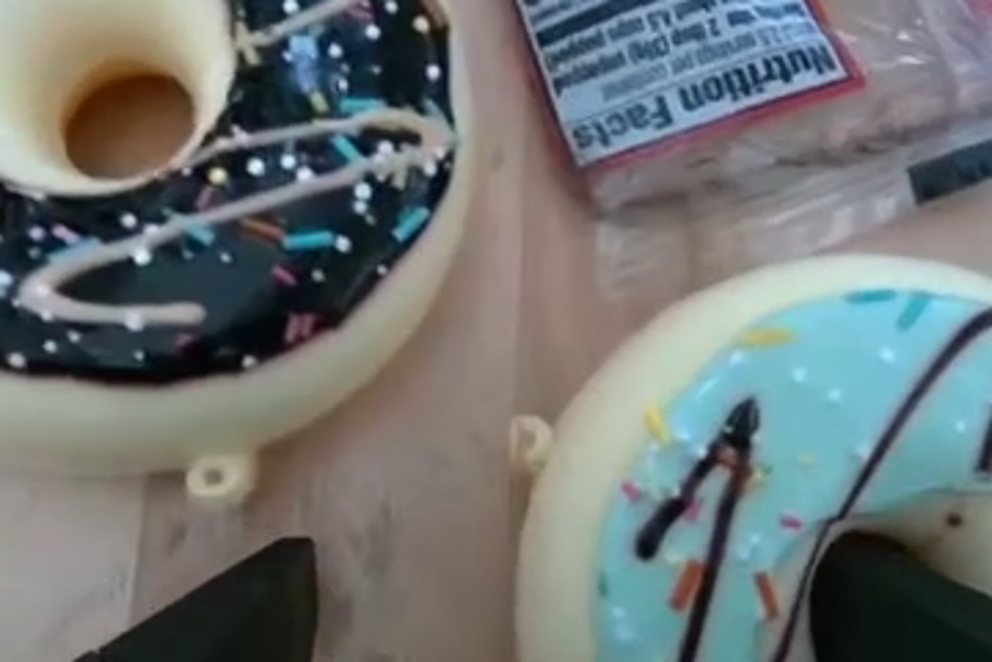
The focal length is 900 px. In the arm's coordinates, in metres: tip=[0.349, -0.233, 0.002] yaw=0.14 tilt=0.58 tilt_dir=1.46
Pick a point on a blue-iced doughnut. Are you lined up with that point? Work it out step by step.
Blue-iced doughnut: pixel (869, 395)
Where the gripper would land: (552, 566)
Gap right in the picture ≈ 0.030 m
Gap up in the picture ≈ 0.017 m
Picture right, in the arm's axes = (cos(yaw), sin(yaw)) = (cos(0.14), sin(0.14)) = (0.990, 0.140)
Picture up, in the arm's axes = (-sin(yaw), cos(yaw)) = (-0.140, 0.990)
Move = gap right · picture right + gap up · picture up = 0.030 · (0.990, 0.140) + 0.017 · (-0.140, 0.990) = (0.027, 0.021) m
Target = tip + move = (0.349, -0.233) + (0.027, 0.021) = (0.376, -0.212) m
Length of the move = √(0.027² + 0.021²) = 0.034 m
Lined up (within 0.02 m)? 0.034 ≥ 0.02, so no
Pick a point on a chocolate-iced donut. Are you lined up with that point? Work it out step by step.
Chocolate-iced donut: pixel (122, 321)
Where the gripper would land: (552, 566)
Gap right in the picture ≈ -0.048 m
Gap up in the picture ≈ 0.023 m
Picture right, in the arm's axes = (cos(yaw), sin(yaw)) = (cos(0.14), sin(0.14)) = (0.990, 0.140)
Picture up, in the arm's axes = (-sin(yaw), cos(yaw)) = (-0.140, 0.990)
Move = gap right · picture right + gap up · picture up = -0.048 · (0.990, 0.140) + 0.023 · (-0.140, 0.990) = (-0.051, 0.016) m
Target = tip + move = (0.349, -0.233) + (-0.051, 0.016) = (0.298, -0.217) m
Length of the move = √((-0.051)² + 0.016²) = 0.053 m
Lined up (within 0.02 m)? 0.053 ≥ 0.02, so no
